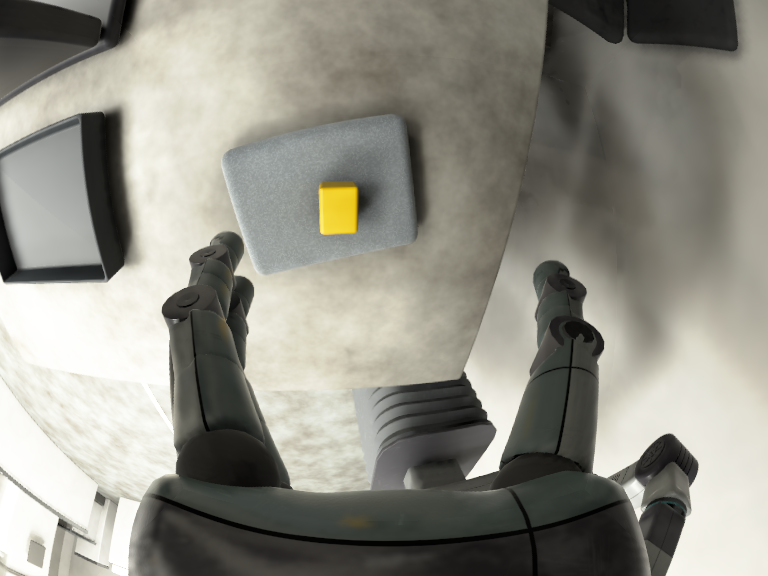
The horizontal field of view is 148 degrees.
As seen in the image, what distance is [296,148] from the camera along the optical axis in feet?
0.898

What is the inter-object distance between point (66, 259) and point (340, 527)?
0.552 metres

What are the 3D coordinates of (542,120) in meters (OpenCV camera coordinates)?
(0.695, -0.734, 1.030)

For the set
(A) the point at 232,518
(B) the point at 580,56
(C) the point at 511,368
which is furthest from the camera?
(C) the point at 511,368

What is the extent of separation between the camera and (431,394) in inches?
28.08

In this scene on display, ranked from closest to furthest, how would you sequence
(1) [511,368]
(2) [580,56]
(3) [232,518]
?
(3) [232,518]
(2) [580,56]
(1) [511,368]

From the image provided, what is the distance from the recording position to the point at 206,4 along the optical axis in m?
0.178

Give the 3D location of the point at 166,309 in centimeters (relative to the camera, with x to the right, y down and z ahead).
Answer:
(-6.0, 0.6, 6.6)

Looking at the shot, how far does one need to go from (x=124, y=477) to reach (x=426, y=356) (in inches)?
172.04

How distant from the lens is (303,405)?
70.81 inches

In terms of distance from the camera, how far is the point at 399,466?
2.152ft

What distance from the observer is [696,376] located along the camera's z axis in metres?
0.448

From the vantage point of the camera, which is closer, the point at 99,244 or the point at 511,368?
the point at 99,244

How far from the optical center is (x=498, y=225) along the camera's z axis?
40.1 cm

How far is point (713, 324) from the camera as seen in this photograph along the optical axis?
41.3 cm

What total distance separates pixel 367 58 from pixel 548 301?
314 millimetres

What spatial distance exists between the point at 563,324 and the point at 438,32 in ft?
1.155

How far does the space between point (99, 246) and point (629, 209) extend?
122.9 centimetres

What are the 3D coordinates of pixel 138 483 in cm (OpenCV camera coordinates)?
(-311.4, 248.0, 225.2)

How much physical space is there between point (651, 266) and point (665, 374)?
32.0 cm

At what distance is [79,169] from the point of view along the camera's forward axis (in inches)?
8.71

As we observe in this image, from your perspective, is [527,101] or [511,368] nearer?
[527,101]
